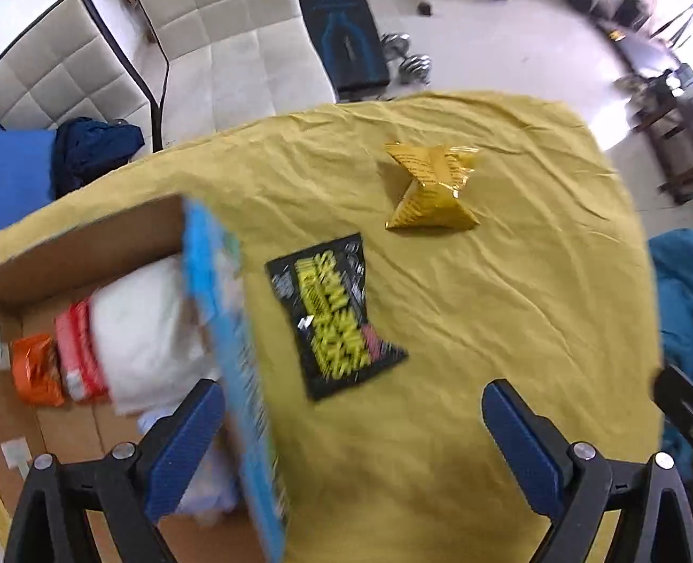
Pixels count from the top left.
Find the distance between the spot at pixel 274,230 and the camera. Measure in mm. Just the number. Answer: 270
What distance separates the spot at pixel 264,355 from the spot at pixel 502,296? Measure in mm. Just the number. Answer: 209
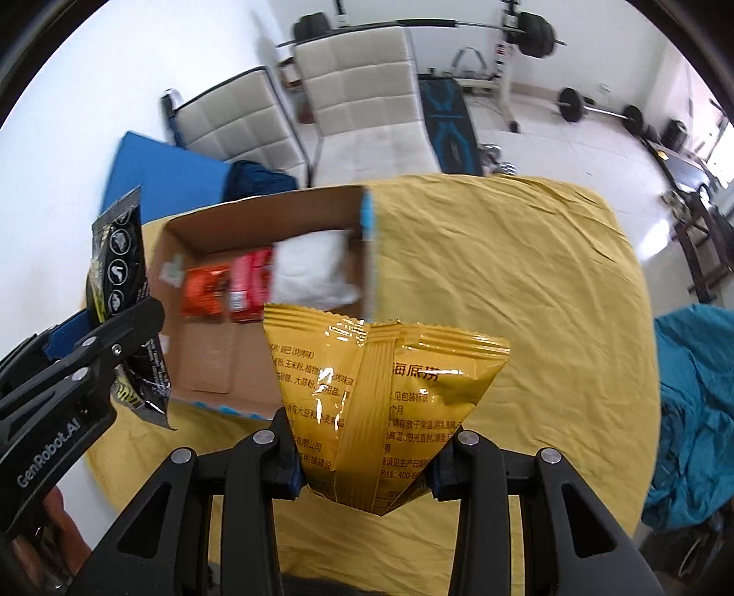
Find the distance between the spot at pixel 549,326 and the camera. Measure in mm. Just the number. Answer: 344
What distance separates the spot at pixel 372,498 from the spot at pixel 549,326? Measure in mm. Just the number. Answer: 378
